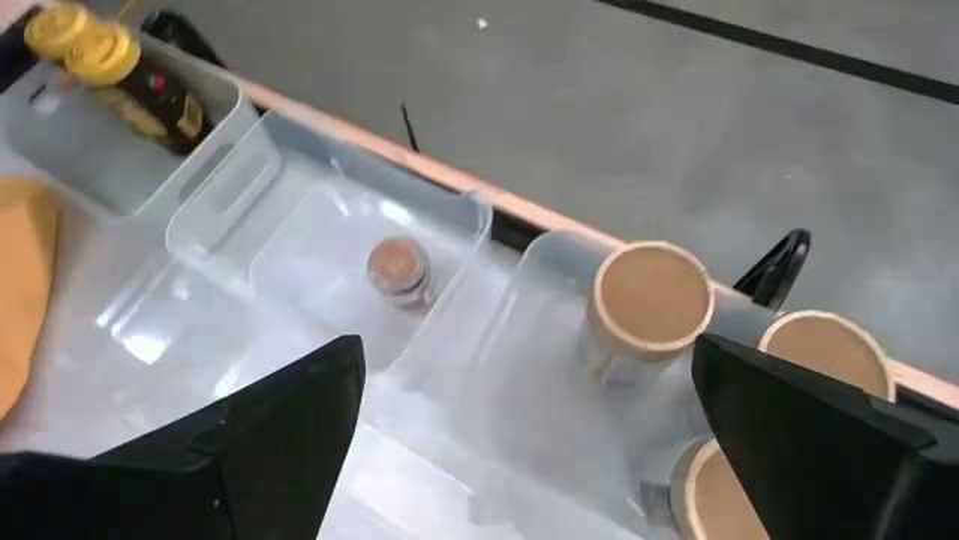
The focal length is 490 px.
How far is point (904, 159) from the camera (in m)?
1.268
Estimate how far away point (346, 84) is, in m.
1.563
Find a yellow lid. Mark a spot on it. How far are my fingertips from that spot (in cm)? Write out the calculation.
Where the fingertips would meet: pixel (535, 356), depth: about 10.9 cm
Yellow lid: pixel (101, 59), depth: about 35.9 cm
Ahead = object depth - fingertip depth = 35.9 - 10.9 = 25.0 cm
Right of the fingertips: about -29.9 cm
Down from the fingertips: about -17.8 cm
Distance = sqrt(ahead^2 + right^2 + down^2) = sqrt(25.0^2 + (-29.9)^2 + (-17.8)^2) = 42.8 cm
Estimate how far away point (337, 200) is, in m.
0.421
